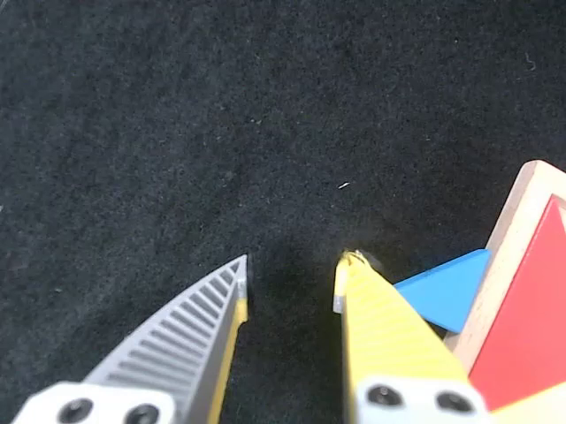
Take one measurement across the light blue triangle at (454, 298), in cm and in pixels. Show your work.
Actual span ≈ 2.3 cm
Edges: (440, 265), (464, 322)
Span in the image = √((464 - 440)² + (322 - 265)²) = 62 px
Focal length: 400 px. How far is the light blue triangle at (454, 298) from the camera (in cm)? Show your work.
Depth = focal length · actual span / span in the image = 400 · 2.3 / 62 = 14.8 cm
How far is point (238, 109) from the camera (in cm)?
14.9
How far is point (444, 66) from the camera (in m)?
0.159
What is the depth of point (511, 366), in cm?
15.0
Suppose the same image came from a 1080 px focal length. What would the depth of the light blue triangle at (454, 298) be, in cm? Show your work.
Depth = focal length · actual span / span in the image = 1080 · 2.3 / 62 = 40.1 cm
